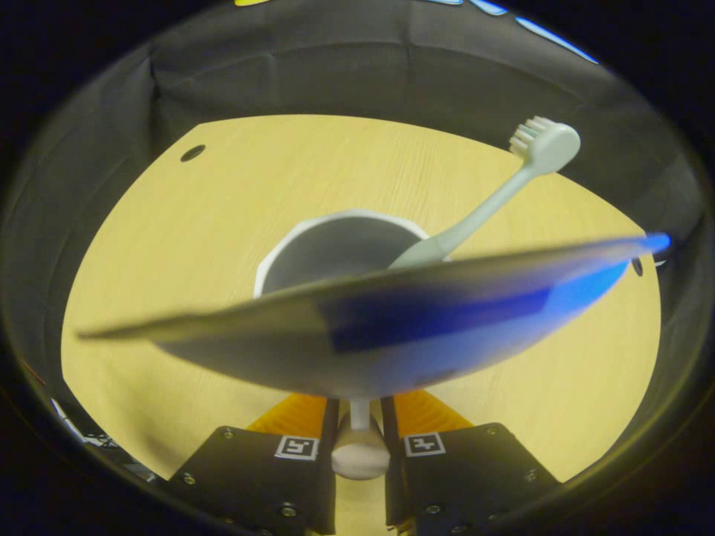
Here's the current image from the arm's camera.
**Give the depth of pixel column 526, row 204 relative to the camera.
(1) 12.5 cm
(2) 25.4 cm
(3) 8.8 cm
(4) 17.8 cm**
(2) 25.4 cm

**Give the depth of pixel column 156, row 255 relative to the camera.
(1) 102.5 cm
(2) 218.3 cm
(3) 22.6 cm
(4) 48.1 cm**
(3) 22.6 cm

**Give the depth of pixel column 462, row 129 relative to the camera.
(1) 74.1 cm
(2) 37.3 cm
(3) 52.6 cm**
(2) 37.3 cm

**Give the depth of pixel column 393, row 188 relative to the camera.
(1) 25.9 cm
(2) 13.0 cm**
(1) 25.9 cm

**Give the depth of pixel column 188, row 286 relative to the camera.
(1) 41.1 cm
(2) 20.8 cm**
(2) 20.8 cm

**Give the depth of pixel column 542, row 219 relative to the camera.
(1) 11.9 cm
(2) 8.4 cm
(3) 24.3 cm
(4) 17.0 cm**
(3) 24.3 cm

